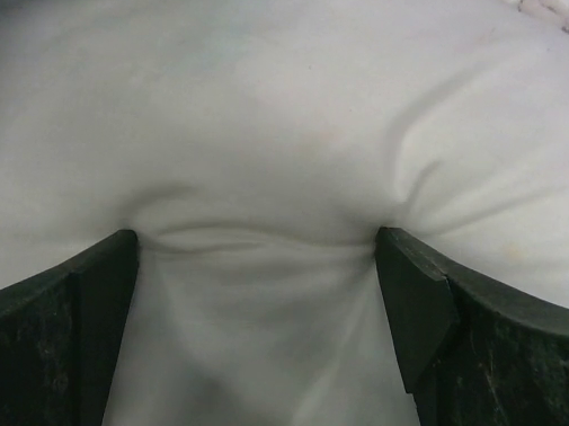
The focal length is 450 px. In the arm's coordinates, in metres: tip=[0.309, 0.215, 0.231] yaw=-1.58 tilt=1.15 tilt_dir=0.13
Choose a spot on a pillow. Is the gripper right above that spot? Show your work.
Pillow: pixel (275, 100)
Spot straight below the gripper: (256, 235)
Offset right in the image: about 0.011 m
Offset up in the image: about 0.041 m
Image right, in the arm's axes = (cos(yaw), sin(yaw)) = (cos(-1.58), sin(-1.58)) = (-0.009, -1.000)
Image up, in the arm's axes = (-sin(yaw), cos(yaw)) = (1.000, -0.009)
Move = offset right * image right + offset up * image up = 0.011 * (-0.009, -1.000) + 0.041 * (1.000, -0.009) = (0.041, -0.011) m
Target = tip + move = (0.309, 0.215) + (0.041, -0.011) = (0.350, 0.204) m
Distance to move = sqrt(0.041^2 + (-0.011)^2) = 0.042 m
Lined up (within 0.02 m)? 0.042 >= 0.02, so no
